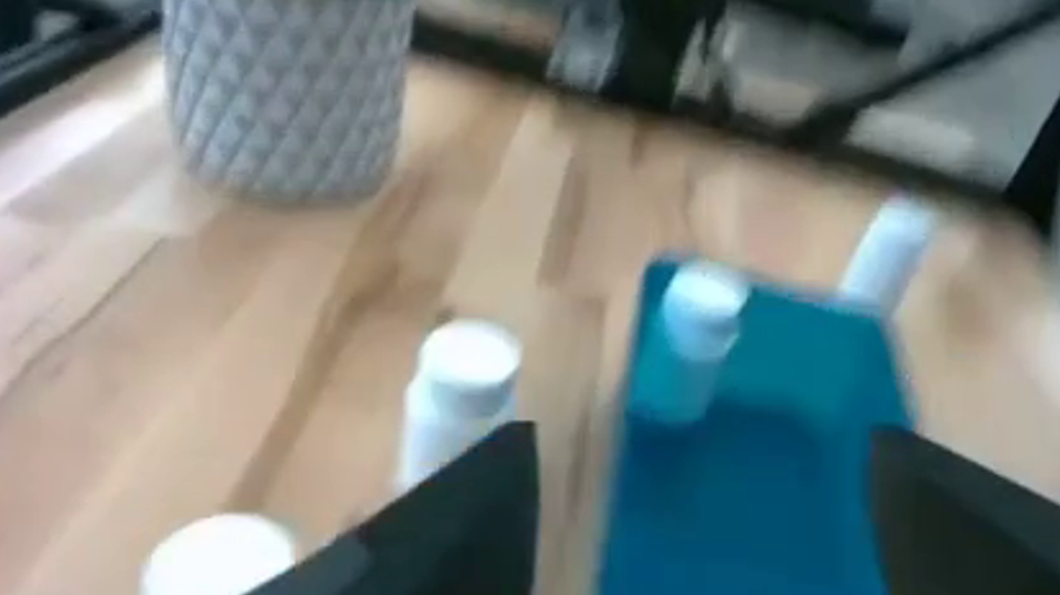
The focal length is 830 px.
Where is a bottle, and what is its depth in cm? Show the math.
Pixel: (889, 255)
Edges: (860, 241), (915, 268)
Apparent span = √((915 − 860)² + (268 − 241)²) = 61 px
True span ≈ 3.7 cm
Distance = focal length × true span ÷ apparent span = 830 × 3.7 ÷ 61 = 50.3 cm
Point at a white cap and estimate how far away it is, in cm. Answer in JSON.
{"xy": [227, 552], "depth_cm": 22.8}
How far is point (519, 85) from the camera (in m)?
0.748
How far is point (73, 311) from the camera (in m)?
0.389
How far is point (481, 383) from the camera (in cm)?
31.2
